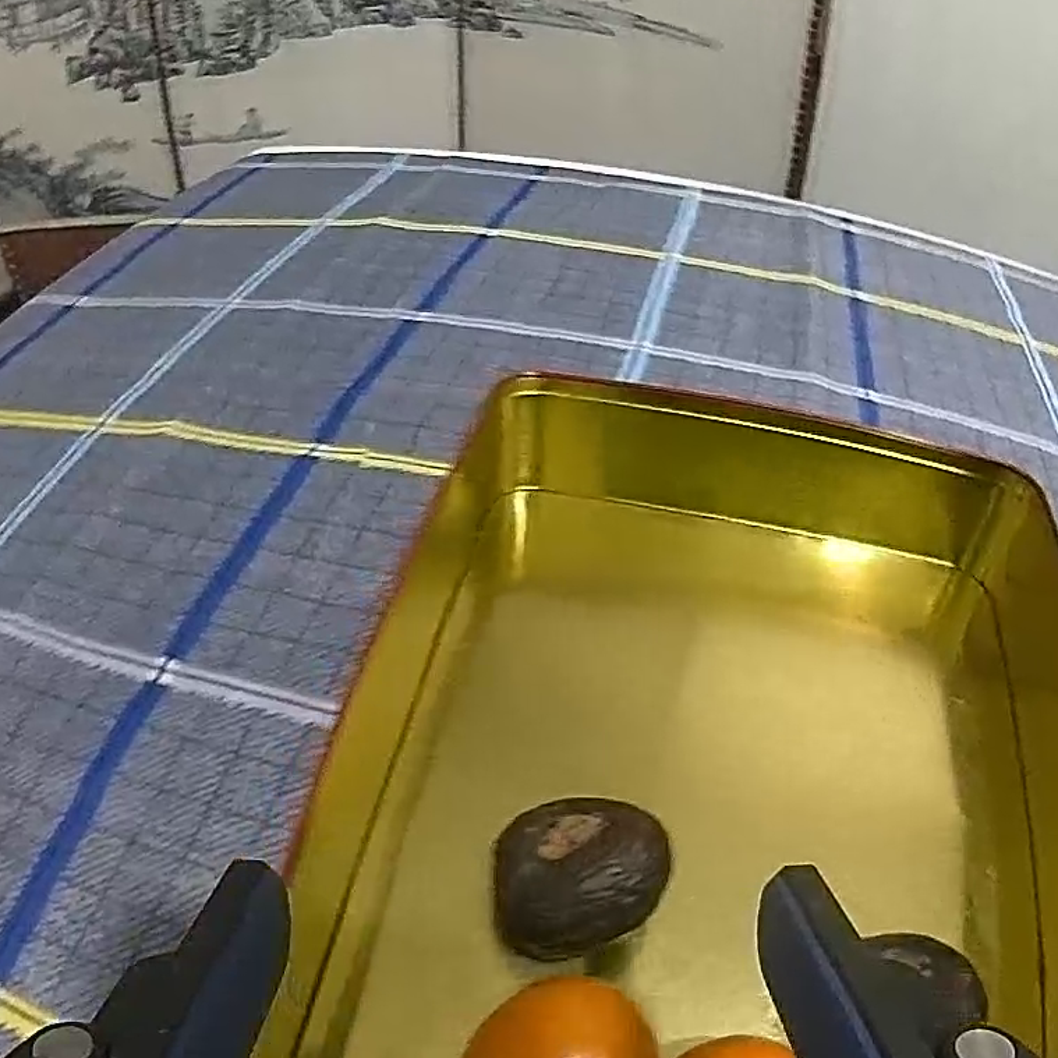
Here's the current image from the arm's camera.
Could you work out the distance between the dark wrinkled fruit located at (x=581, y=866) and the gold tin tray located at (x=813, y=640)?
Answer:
It comes to 4.6 inches.
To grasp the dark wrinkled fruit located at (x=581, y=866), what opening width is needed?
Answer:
I'd say 1.4 inches.
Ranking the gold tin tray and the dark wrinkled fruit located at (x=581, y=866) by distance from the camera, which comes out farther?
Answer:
My answer is the gold tin tray.
